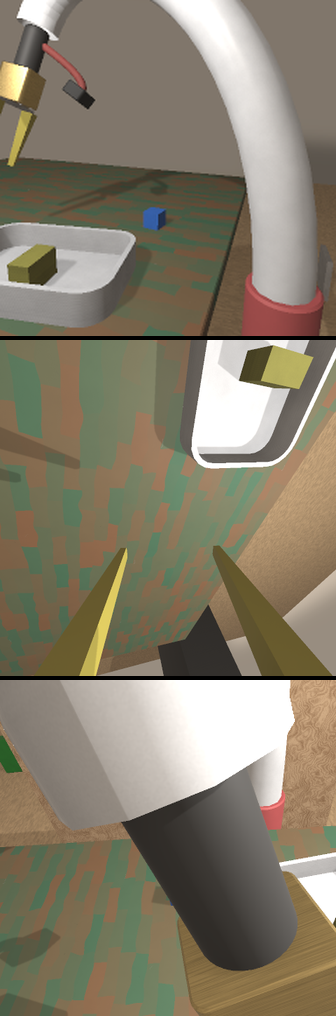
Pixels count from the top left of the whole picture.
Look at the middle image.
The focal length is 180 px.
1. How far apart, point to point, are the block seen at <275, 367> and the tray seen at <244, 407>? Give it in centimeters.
5.8 centimeters
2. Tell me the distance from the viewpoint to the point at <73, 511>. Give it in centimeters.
26.2 centimeters
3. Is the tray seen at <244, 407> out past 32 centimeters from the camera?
no
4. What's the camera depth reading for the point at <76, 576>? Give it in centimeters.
34.0 centimeters
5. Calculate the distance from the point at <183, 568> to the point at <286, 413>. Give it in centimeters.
34.9 centimeters
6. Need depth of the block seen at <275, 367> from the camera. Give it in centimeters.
19.0 centimeters
